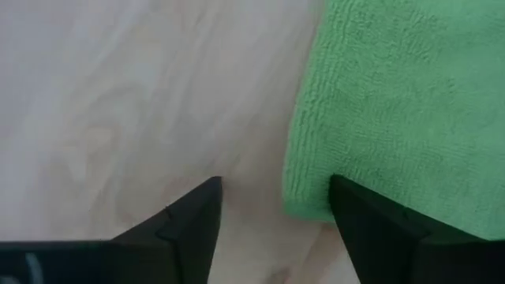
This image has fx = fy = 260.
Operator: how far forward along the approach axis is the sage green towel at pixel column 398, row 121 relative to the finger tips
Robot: 0.009 metres
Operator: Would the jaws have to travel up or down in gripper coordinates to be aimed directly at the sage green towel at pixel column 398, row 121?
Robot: up
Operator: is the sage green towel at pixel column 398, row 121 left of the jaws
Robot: nope
